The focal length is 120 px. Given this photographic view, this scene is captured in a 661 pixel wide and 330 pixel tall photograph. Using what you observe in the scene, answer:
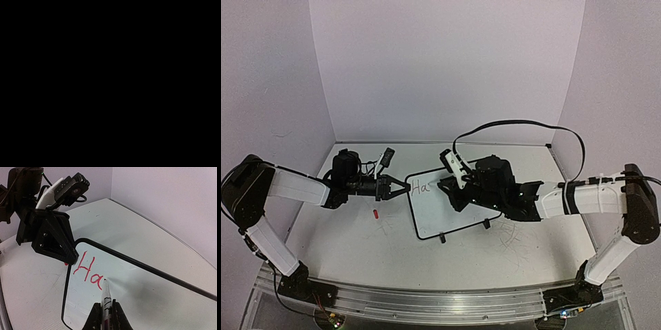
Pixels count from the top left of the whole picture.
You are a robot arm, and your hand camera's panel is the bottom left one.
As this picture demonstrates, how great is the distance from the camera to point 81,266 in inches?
6.60

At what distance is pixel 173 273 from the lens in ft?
1.161

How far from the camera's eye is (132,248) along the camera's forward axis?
0.425 metres

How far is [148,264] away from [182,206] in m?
0.318

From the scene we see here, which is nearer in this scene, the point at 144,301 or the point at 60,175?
the point at 144,301

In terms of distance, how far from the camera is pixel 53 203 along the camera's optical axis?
0.173 meters

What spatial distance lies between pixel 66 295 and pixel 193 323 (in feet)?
0.696

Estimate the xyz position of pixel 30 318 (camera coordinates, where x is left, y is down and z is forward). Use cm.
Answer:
(20.3, 18.7, 23.1)

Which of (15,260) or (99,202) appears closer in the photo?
(15,260)

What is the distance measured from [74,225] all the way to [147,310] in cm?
46.6

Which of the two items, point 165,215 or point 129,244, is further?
point 165,215

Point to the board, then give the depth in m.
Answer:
(152, 296), 0.129 m

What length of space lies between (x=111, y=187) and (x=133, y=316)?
30.38 inches

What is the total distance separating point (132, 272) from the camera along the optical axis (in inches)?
5.38

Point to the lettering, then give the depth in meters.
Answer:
(87,270), 0.164 meters

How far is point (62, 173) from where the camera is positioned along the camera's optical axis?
46.7 centimetres

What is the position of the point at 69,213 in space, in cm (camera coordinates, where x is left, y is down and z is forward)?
(19.8, -19.1, 59.0)

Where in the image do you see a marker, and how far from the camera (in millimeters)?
[105,289], 121 millimeters

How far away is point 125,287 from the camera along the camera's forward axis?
0.468 feet

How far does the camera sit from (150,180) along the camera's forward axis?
48.9cm
